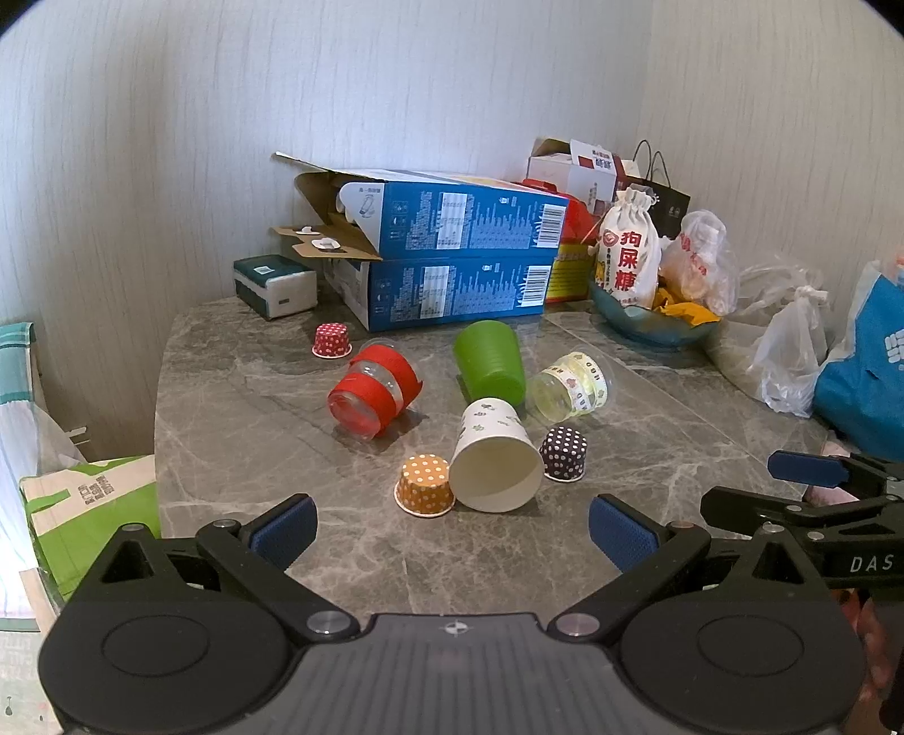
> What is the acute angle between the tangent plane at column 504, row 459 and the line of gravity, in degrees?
7°
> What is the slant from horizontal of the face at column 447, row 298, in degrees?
88°
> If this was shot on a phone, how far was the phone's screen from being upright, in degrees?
29°
